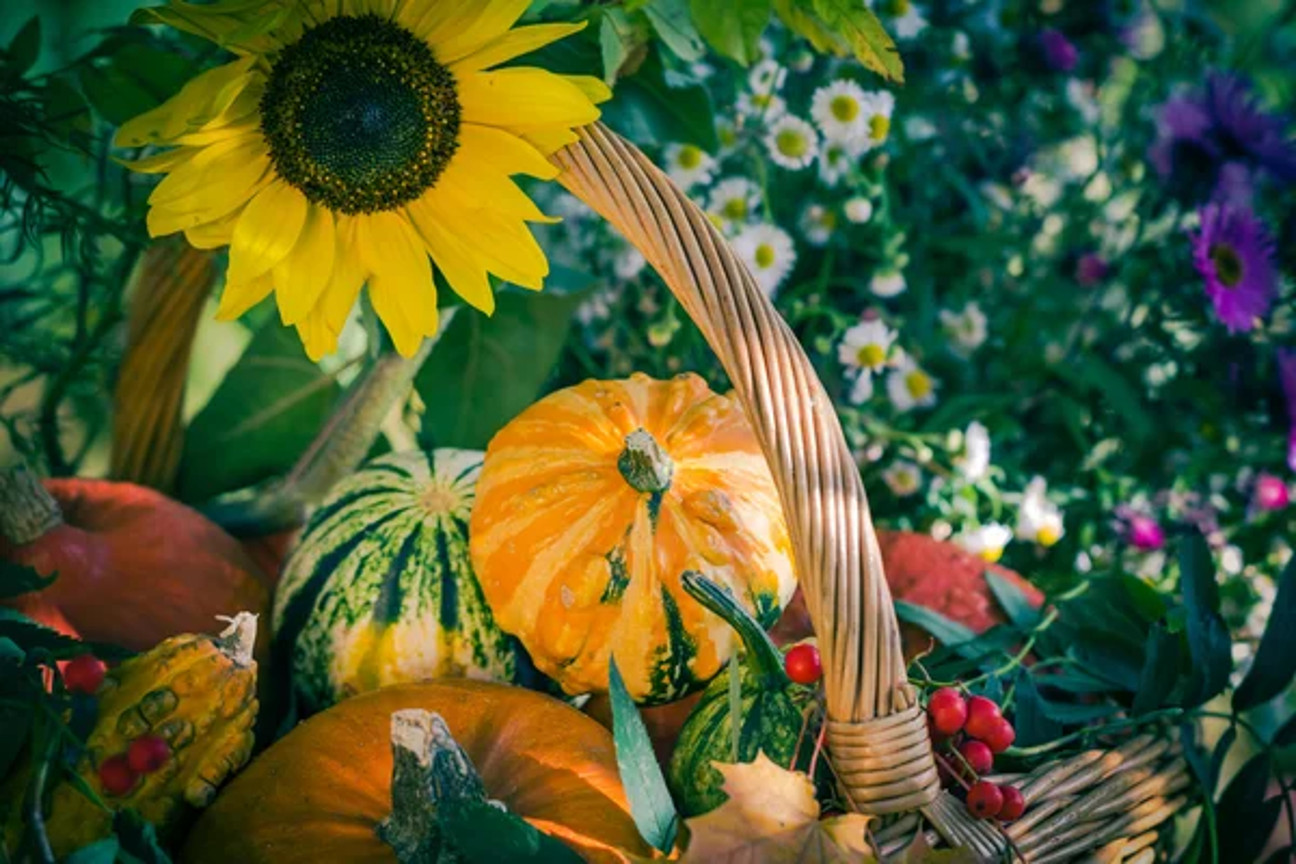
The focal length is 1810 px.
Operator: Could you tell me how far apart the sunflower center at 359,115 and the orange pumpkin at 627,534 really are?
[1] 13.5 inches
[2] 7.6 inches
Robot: [2]
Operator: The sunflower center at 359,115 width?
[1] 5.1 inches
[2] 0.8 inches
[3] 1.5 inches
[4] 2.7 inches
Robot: [4]
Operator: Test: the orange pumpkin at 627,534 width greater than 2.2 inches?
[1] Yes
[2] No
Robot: [1]
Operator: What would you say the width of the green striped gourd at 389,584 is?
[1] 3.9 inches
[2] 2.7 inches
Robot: [1]
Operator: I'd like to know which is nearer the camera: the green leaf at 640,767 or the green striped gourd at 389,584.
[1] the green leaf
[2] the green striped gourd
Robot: [1]
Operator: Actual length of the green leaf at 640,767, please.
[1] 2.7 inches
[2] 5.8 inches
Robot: [1]
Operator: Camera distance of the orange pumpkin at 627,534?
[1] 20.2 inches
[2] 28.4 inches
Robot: [2]
